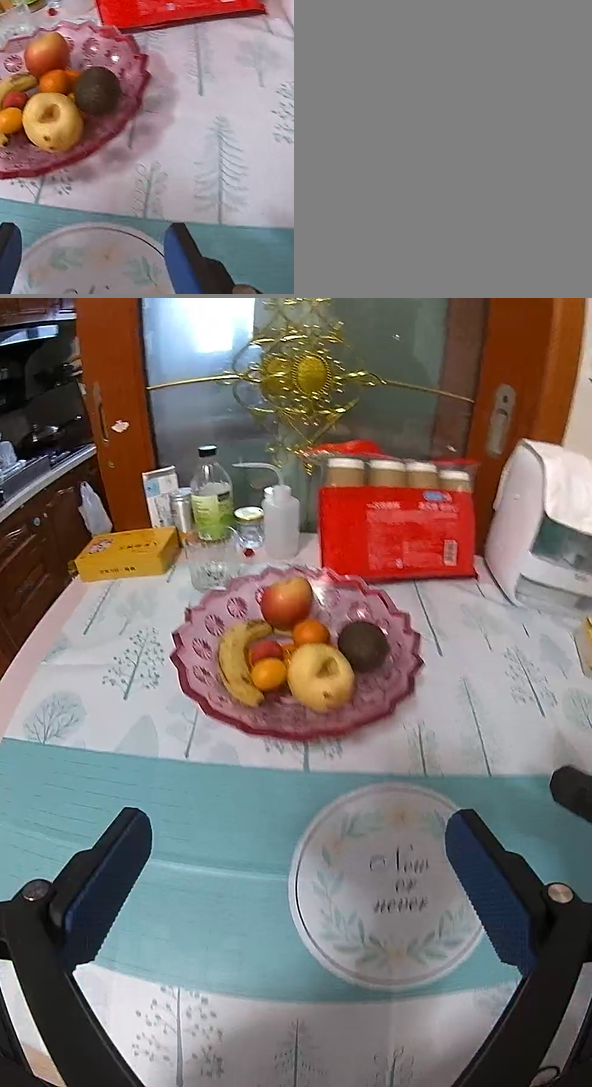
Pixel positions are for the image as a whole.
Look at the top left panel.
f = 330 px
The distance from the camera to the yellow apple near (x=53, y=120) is 13.9 inches.
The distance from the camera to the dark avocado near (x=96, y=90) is 14.3 inches.
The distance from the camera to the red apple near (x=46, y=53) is 16.1 inches.
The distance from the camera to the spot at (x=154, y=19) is 20.0 inches.
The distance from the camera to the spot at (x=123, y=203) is 14.0 inches.
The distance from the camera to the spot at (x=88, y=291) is 11.7 inches.
